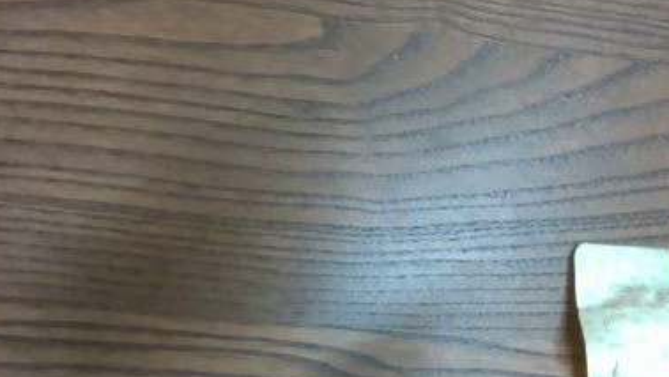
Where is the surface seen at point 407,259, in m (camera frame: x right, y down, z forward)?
(0.029, 0.028, 0.226)

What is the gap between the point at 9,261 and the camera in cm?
22.2

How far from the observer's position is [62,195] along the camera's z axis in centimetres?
22.6

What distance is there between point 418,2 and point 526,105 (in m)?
0.061

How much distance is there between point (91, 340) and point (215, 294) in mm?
49

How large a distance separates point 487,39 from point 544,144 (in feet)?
0.162

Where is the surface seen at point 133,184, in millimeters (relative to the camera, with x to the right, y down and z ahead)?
(-77, -1, 227)

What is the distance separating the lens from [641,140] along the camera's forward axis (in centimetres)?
23.6

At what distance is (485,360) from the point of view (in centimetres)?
22.0

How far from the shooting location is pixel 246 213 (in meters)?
0.227

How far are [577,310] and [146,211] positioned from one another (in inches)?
6.91

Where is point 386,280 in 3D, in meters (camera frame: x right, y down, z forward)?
(0.021, 0.036, 0.224)

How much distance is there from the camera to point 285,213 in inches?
8.94

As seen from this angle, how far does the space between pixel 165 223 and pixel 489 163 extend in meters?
0.130

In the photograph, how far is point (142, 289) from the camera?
22.1cm

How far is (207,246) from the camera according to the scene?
0.737 feet

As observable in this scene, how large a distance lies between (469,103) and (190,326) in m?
0.142

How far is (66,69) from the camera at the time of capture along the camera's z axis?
0.234 metres

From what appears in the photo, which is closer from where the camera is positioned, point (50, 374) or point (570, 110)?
point (50, 374)
